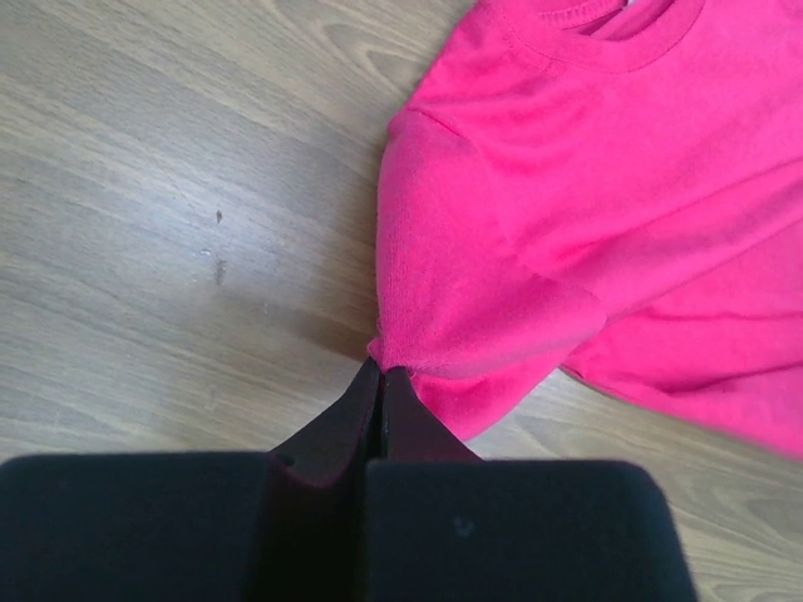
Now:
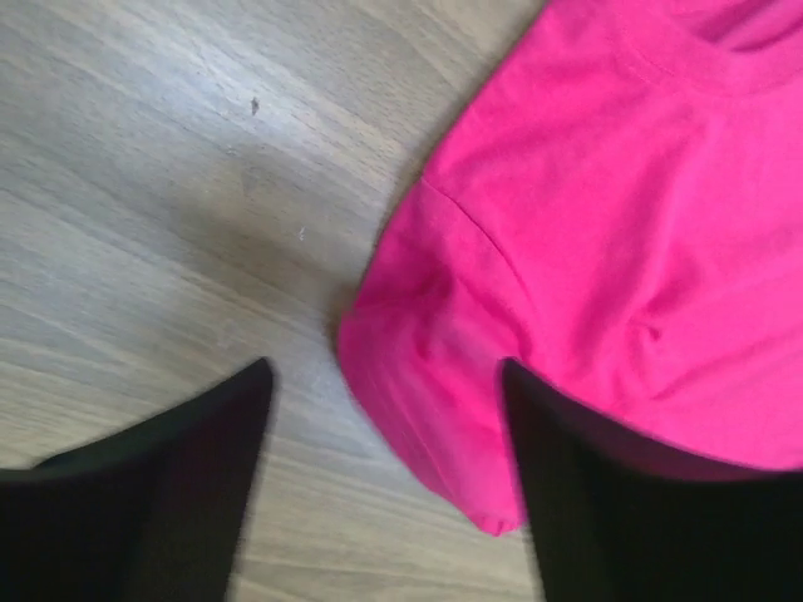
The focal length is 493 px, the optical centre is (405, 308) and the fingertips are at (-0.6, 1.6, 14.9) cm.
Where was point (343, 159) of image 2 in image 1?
[291, 247]
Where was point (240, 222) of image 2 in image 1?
[215, 305]
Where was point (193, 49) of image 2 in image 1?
[169, 182]
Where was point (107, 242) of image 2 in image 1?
[110, 333]
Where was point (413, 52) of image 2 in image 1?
[335, 161]
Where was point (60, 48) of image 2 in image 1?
[72, 194]
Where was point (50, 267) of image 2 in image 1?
[66, 359]
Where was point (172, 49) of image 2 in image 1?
[154, 184]
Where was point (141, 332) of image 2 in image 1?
[140, 404]
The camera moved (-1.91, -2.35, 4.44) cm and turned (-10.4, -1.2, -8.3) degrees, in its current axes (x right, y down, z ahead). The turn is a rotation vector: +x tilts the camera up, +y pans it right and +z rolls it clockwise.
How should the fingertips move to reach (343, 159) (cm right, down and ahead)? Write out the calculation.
In image 1: (291, 247)
Lens distortion: small
Without the rotation = (291, 247) rotated by (10.4, 1.2, 8.3) degrees = (314, 138)
Parallax in x = 314 − 343 = -29 px
Pixels from centre = 314 − 405 = -91 px
Depth = (focal length × move right − pixels from centre × move ahead) ÷ parallax = (493 × (-1.91) − (-91) × 4.44) ÷ (-29) = (-941.63 − (-404.04)) ÷ (-29) = -537.59 ÷ (-29) = 18.5 cm
Right of the camera = (x − centre x) × depth ÷ focal length = (343 − 405) × 18.5 ÷ 493 = -2.3 cm
Down from the camera = (y − centre y) × depth ÷ focal length = (159 − 308) × 18.5 ÷ 493 = -5.6 cm
Offset = (right, down, depth) − fingertips = (-2.3, -5.6, 18.5) − (-0.6, 1.6, 14.9) = (-1.7, -7.2, 3.6) cm
Would closing now pinch that exact spot? no
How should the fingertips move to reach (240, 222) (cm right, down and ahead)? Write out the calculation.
In image 1: (215, 305)
Lens distortion: small
Without the rotation = (215, 305) rotated by (10.4, 1.2, 8.3) degrees = (232, 188)
Parallax in y = 188 − 222 = -34 px
Pixels from centre = 188 − 308 = -120 px
Depth = (focal length × move down − pixels from centre × move ahead) ÷ parallax = (493 × (-2.35) − (-120) × 4.44) ÷ (-34) = (-1158.55 − (-532.8)) ÷ (-34) = -625.75 ÷ (-34) = 18.4 cm
Right of the camera = (x − centre x) × depth ÷ focal length = (240 − 405) × 18.4 ÷ 493 = -6.2 cm
Down from the camera = (y − centre y) × depth ÷ focal length = (222 − 308) × 18.4 ÷ 493 = -3.2 cm
Offset = (right, down, depth) − fingertips = (-6.2, -3.2, 18.4) − (-0.6, 1.6, 14.9) = (-5.6, -4.8, 3.5) cm
Would closing now pinch that exact spot? no
